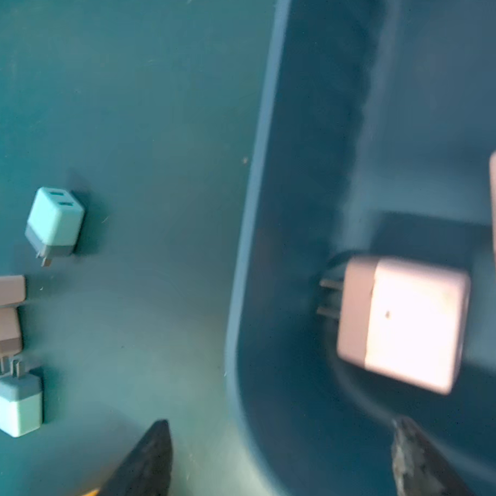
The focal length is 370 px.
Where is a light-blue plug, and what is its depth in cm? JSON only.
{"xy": [55, 218], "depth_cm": 30.2}
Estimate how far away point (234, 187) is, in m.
0.225
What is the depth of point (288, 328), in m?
0.163
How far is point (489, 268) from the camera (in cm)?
14.9
